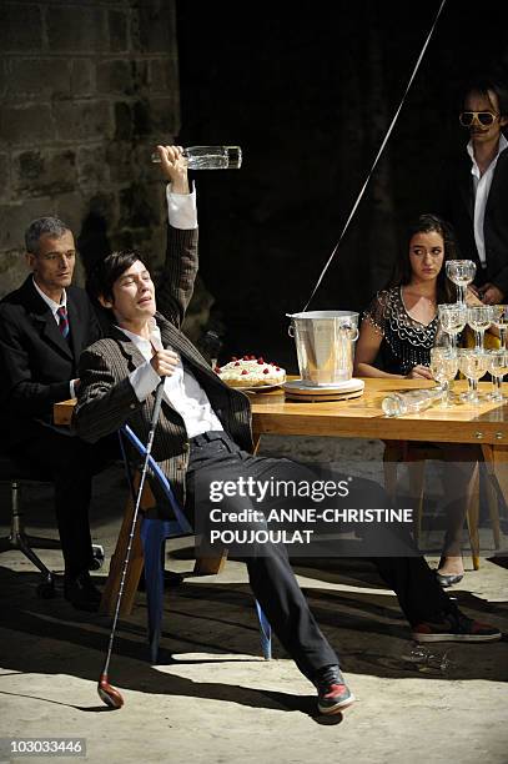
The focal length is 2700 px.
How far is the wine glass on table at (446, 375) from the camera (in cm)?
800.9
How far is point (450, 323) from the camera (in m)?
8.054
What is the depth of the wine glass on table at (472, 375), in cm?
797.1
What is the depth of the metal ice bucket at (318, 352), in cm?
814.4
